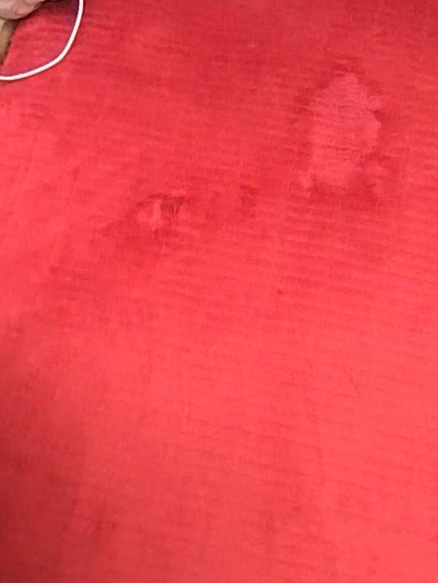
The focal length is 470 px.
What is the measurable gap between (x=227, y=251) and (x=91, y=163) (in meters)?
0.205

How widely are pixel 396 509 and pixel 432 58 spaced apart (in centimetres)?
53.8

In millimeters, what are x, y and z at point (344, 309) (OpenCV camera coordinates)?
(148, 14, 543)

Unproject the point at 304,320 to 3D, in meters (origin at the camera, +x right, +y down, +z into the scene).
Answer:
(0.101, 0.026, 0.545)

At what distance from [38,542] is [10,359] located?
0.188m

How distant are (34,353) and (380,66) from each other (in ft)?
1.802

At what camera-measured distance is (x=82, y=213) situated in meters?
0.576

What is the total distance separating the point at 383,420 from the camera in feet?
1.746

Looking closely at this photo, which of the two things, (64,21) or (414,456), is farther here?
(64,21)

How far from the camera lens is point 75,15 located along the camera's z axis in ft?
1.898

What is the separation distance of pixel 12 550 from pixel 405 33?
0.749 m

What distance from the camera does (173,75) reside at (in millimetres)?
583

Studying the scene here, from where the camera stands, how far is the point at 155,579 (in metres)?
0.537

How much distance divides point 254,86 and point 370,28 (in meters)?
0.175

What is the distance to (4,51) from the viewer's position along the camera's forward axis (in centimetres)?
62.1

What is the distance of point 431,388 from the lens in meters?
0.528

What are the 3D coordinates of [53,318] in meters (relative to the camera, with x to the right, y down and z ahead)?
(-0.185, 0.022, 0.573)

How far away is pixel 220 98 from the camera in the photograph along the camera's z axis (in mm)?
574

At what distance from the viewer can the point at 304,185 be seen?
553mm
